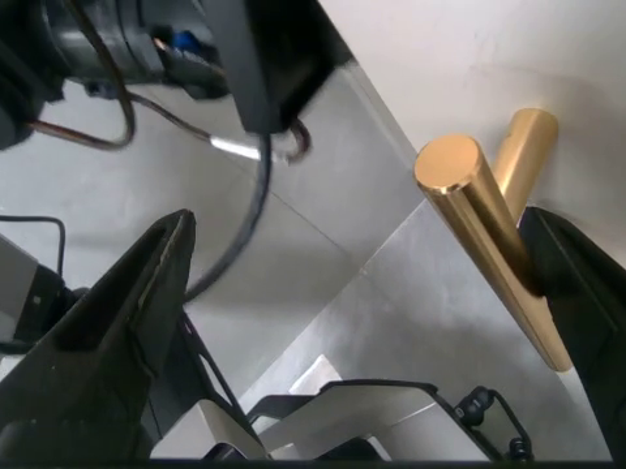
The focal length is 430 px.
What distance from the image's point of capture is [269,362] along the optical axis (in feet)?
3.176

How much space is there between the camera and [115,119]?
55.2 centimetres

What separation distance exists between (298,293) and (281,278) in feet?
0.219

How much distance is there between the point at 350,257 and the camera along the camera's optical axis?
88.0 centimetres

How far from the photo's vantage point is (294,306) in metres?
0.893

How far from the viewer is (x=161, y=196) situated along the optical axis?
0.607 metres

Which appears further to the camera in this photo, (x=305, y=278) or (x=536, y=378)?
(x=305, y=278)

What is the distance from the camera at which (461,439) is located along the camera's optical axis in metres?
0.472

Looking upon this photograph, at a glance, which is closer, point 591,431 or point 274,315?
point 591,431

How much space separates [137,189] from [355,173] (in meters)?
0.366

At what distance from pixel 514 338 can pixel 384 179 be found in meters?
0.358

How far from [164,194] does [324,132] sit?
0.264 metres

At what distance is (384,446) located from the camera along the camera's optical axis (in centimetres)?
50.8

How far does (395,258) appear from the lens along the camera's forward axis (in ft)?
2.840

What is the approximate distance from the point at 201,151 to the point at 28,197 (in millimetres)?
217

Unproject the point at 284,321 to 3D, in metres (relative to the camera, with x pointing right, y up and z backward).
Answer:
(-0.058, -0.185, -0.909)

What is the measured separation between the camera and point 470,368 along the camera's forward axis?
70.1 centimetres

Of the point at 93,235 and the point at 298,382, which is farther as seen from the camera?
the point at 298,382

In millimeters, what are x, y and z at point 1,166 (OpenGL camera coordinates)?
(-363, 80, -505)

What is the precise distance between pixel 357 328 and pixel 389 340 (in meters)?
0.076

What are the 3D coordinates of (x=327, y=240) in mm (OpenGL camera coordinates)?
(31, -11, -826)
